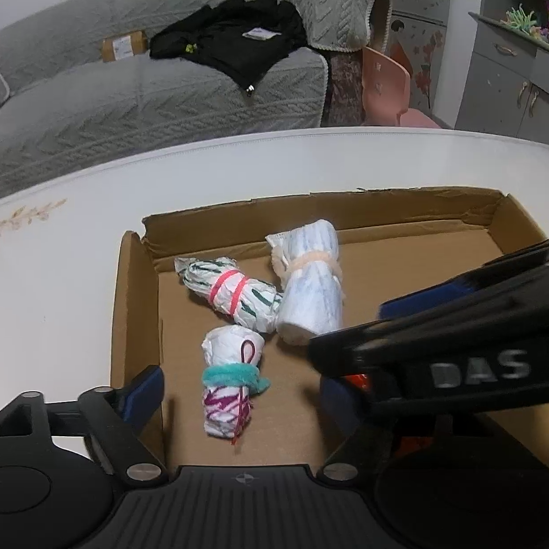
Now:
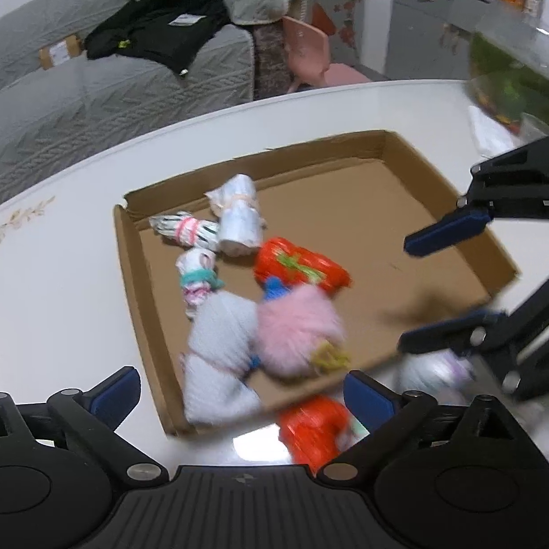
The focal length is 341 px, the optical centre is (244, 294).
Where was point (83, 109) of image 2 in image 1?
[135, 110]
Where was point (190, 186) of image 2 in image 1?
[240, 223]
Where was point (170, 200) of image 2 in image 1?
[209, 238]
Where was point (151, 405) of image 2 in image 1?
hidden
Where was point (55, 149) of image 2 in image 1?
[98, 147]
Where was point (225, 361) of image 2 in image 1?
hidden
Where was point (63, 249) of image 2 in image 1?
[57, 271]
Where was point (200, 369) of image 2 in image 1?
hidden
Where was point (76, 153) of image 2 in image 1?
[120, 156]
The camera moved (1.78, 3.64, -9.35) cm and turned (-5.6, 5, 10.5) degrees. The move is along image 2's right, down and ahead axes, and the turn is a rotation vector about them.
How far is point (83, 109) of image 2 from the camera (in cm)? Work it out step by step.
In image 1: (135, 110)
Lens distortion: too large to triangulate
Depth by eye ≈ 74.8 cm
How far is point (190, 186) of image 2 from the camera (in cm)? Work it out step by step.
In image 1: (240, 223)
Lens distortion: small
With the camera's turn undone = (240, 223) rotated by (5.6, -5, -10.5) degrees = (193, 192)
Disparity in y = 192 - 186 = 6 px, too small to triangulate
Depth by eye ≈ 30.8 cm
